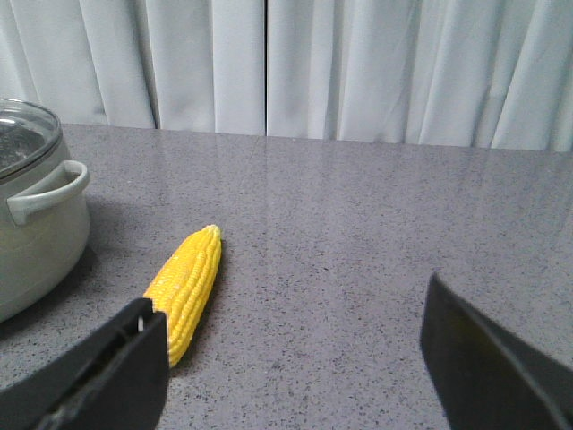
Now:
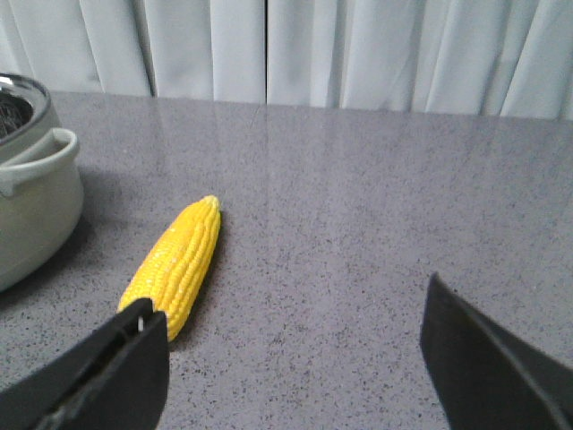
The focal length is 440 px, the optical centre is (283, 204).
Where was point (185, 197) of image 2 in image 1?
[187, 226]
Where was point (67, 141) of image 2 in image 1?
[78, 172]
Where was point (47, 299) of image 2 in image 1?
[53, 326]
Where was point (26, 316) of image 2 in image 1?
[32, 343]
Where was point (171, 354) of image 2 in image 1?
[173, 379]
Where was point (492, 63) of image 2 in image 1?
[482, 98]
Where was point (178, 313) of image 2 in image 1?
[181, 338]
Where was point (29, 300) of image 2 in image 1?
[36, 327]
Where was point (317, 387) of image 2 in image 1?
[315, 412]
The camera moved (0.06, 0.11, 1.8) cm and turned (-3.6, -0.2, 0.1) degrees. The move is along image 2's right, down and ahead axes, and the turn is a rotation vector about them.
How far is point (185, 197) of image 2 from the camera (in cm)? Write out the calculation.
Same point in image 1: (187, 226)
Lens distortion: small
With the camera's turn undone = (187, 226) rotated by (3.6, 0.2, -0.1) degrees = (189, 198)
Disparity in x = 189 - 185 = 4 px, too small to triangulate
Estimated depth ≈ 50.8 cm
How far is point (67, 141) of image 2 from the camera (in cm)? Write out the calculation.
Same point in image 1: (78, 172)
Lens distortion: small
With the camera's turn undone = (78, 172) rotated by (3.6, 0.2, -0.1) degrees = (78, 144)
Disparity in x = 78 - 67 = 11 px
Pixels from centre = 78 - 283 = -205 px
Depth = (focal length × move right - pixels from centre × move ahead) / disparity = (440 × 0.06 - (-205) × 1.8) / 11 = (26.4 - (-369)) / 11 = 395.4 / 11 = 35.9 cm
